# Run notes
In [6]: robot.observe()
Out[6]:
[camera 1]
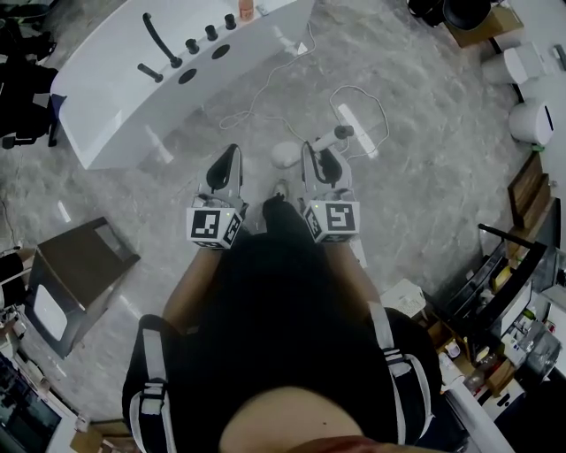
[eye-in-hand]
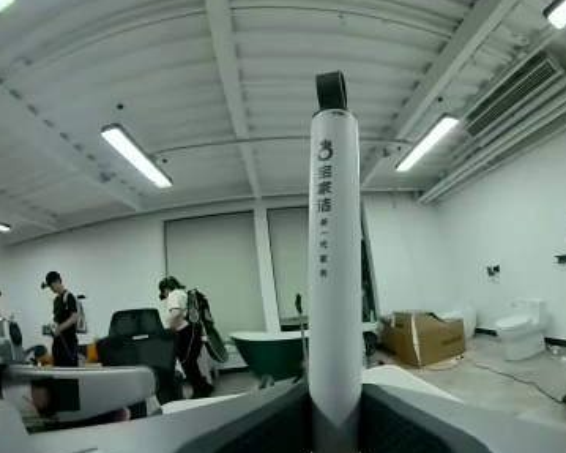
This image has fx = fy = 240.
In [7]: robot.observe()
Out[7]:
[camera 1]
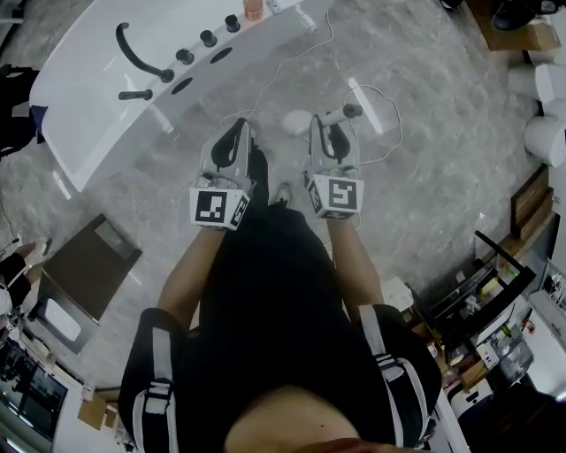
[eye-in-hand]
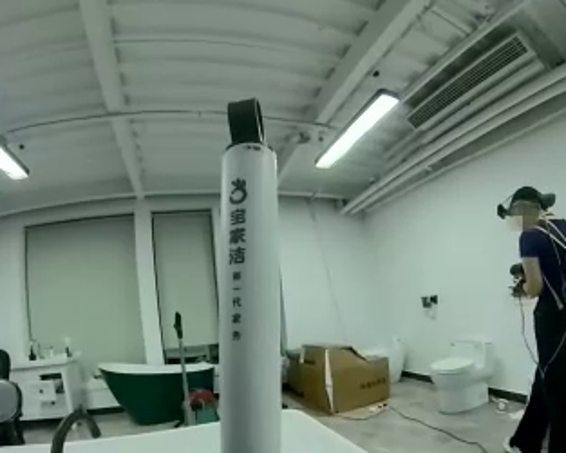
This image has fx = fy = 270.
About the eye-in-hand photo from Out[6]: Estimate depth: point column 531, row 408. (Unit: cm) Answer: around 75 centimetres
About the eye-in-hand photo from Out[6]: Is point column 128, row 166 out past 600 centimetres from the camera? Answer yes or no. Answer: no
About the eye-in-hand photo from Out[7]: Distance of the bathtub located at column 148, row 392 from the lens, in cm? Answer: around 199 centimetres
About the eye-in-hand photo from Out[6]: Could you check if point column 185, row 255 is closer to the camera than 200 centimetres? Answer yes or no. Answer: no
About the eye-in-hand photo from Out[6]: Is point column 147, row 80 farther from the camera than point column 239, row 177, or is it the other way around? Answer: point column 239, row 177
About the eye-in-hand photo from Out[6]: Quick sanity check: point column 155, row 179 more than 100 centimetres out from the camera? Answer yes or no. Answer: yes
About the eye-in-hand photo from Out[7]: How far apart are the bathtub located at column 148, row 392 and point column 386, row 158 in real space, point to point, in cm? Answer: around 366 centimetres
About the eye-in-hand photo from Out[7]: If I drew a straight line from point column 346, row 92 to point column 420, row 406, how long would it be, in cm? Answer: around 270 centimetres
